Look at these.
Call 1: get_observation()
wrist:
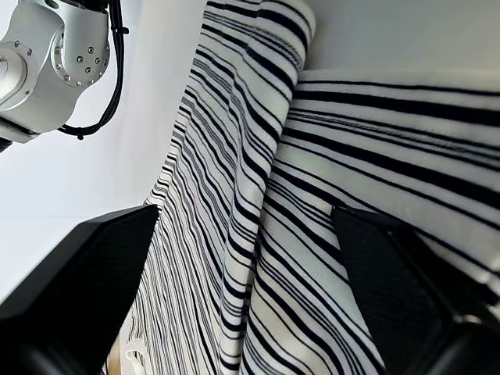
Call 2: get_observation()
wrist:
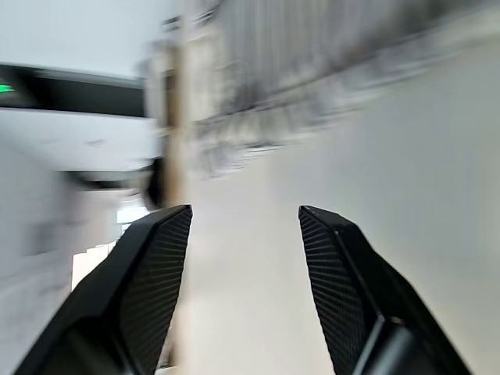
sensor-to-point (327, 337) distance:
7.4 centimetres.
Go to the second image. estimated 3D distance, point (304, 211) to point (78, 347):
7.6 centimetres.
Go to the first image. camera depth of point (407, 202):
8.2 centimetres.
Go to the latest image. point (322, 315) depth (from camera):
7.8 centimetres.
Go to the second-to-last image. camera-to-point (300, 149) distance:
10.9 centimetres.
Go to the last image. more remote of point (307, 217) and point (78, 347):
Point (307, 217).
